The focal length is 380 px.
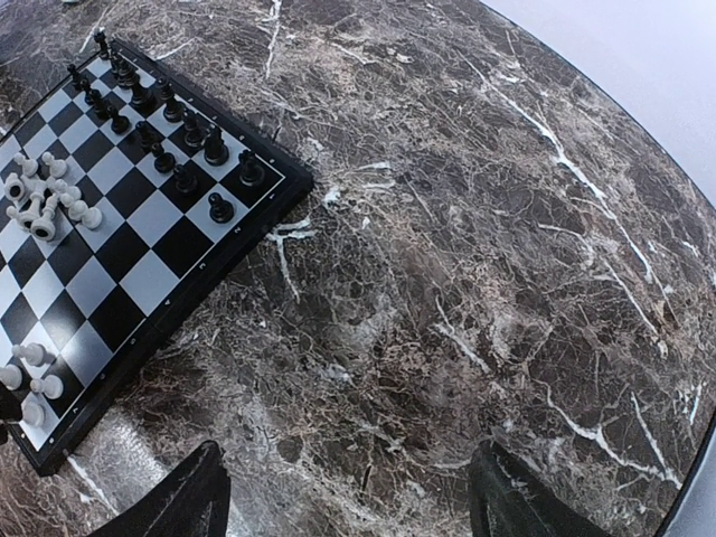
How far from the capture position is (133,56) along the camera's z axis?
284 mm

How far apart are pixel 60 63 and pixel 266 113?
279 mm

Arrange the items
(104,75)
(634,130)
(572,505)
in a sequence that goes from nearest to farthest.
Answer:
(572,505)
(104,75)
(634,130)

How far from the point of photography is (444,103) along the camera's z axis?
0.30 metres

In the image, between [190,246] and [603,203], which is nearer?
[190,246]

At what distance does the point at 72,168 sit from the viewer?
0.796 feet

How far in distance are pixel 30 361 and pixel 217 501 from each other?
0.678 feet

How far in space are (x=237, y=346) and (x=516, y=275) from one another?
0.20 m

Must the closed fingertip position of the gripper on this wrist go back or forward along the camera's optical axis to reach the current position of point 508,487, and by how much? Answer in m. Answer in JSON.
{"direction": "back", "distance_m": 0.023}

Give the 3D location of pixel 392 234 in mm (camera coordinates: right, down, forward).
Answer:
(30, -24, 259)

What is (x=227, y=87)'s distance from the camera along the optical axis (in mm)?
294

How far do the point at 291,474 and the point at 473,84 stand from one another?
34.7cm

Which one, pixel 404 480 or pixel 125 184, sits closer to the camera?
pixel 404 480

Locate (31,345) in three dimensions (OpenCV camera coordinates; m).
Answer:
(-0.214, 0.051, 0.195)

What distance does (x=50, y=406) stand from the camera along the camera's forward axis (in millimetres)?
188

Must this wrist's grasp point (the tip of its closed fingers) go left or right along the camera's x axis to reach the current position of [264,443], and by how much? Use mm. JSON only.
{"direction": "left", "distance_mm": 50}

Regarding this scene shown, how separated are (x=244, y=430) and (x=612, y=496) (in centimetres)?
27.3

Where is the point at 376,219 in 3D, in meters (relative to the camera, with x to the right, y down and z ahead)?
(0.020, -0.034, 0.262)

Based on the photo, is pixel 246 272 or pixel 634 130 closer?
pixel 246 272

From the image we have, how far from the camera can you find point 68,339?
204 mm

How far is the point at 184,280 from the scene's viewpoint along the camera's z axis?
0.22 m

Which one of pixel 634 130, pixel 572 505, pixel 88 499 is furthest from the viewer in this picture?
pixel 634 130

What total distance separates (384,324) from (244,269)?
9.7 cm

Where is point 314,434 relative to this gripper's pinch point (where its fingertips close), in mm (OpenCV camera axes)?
(-20, 47, 122)

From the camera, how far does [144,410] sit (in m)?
0.21

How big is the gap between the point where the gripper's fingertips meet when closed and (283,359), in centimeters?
14.1

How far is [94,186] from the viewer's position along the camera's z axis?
23.8 cm
